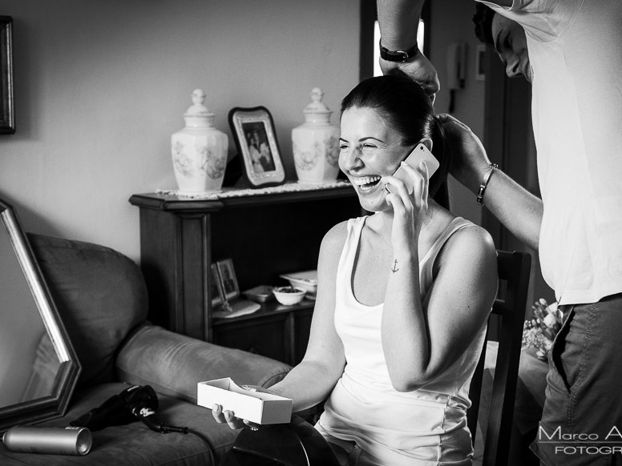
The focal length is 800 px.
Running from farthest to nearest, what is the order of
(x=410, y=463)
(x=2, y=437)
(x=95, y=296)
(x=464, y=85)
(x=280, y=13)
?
1. (x=464, y=85)
2. (x=280, y=13)
3. (x=95, y=296)
4. (x=2, y=437)
5. (x=410, y=463)

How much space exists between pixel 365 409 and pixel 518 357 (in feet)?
1.16

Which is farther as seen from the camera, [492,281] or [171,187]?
[171,187]

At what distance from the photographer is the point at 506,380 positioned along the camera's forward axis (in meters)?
1.71

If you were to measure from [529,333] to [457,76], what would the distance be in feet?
7.42

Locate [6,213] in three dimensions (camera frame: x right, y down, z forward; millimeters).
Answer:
(-1064, -68, 2802)

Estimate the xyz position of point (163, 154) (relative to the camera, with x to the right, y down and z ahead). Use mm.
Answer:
(-611, -328, 3322)

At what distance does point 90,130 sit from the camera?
3.11 meters

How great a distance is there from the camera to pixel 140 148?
3247 millimetres

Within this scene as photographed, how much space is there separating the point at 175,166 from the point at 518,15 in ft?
6.63

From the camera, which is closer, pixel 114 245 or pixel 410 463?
pixel 410 463

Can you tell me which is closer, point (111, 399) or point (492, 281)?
point (492, 281)

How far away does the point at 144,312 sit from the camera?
301 cm

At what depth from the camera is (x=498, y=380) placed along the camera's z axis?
1.73m

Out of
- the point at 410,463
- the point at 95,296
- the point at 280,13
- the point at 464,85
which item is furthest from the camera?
the point at 464,85

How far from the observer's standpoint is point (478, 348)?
5.66ft

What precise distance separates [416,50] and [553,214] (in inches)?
23.0

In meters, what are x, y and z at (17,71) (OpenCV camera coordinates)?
(-1.06, -0.58, 2.90)

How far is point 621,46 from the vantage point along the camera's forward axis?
4.23 feet

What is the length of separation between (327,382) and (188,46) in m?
1.95

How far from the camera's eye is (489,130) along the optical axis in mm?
4499

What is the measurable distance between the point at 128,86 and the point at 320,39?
1024mm

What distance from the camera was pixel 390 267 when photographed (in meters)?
1.81
